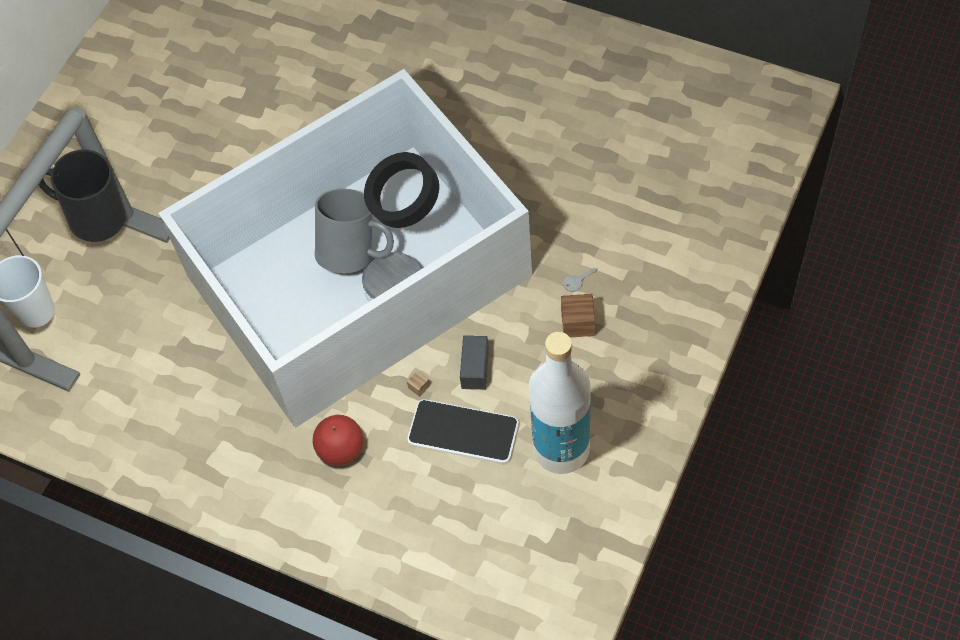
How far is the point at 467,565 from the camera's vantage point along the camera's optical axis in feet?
6.244

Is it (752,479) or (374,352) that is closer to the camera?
(374,352)

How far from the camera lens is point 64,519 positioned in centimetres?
150.6

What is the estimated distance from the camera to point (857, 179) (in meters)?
2.978

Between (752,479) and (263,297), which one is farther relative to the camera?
(752,479)

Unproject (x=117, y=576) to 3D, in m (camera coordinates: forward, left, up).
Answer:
(1.614, 0.397, -0.281)

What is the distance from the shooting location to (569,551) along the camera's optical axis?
6.247 ft

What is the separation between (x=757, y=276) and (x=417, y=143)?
536mm

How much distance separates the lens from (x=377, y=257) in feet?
6.808

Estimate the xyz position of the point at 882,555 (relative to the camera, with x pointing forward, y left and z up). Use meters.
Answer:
(2.599, -0.710, -0.415)

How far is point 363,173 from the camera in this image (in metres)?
2.194

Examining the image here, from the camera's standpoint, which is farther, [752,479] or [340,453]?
[752,479]

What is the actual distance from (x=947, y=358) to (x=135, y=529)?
1.546m

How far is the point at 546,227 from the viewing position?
214.2cm

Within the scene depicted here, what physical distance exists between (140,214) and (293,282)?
0.263 metres

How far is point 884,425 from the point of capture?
271.7cm

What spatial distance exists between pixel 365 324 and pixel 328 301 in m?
0.199
